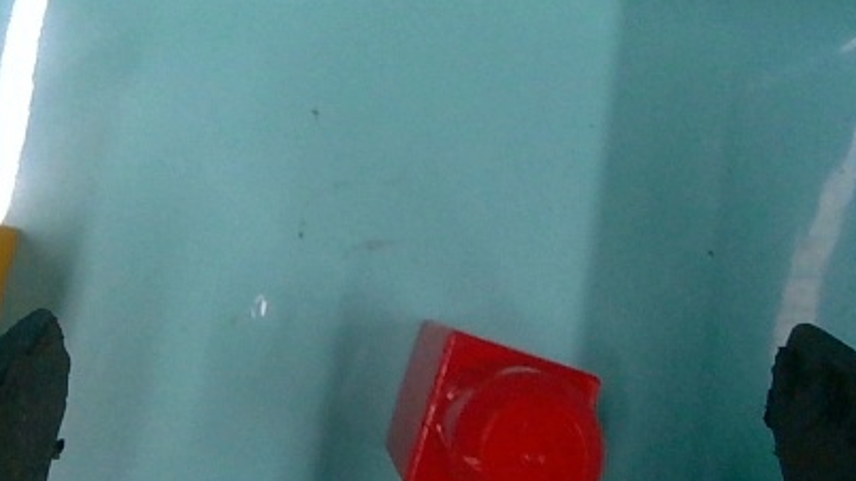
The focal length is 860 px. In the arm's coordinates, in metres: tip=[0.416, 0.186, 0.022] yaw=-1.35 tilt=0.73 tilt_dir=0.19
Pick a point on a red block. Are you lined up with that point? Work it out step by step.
Red block: at (501, 428)
Going straight down, the gripper lands at: (364, 339)
Offset right in the picture: about 0.020 m
Offset up in the picture: about -0.014 m
Picture right, in the arm's axes = (cos(yaw), sin(yaw)) = (cos(-1.35), sin(-1.35)) = (0.219, -0.976)
Picture up, in the arm's axes = (-sin(yaw), cos(yaw)) = (0.976, 0.219)
Move = offset right * picture right + offset up * picture up = 0.020 * (0.219, -0.976) + (-0.014) * (0.976, 0.219) = (-0.009, -0.023) m
Goal = tip + move = (0.416, 0.186) + (-0.009, -0.023) = (0.407, 0.163) m
Distance to move = sqrt((-0.009)^2 + (-0.023)^2) = 0.025 m
Lined up (within 0.02 m)? 0.025 >= 0.02, so no
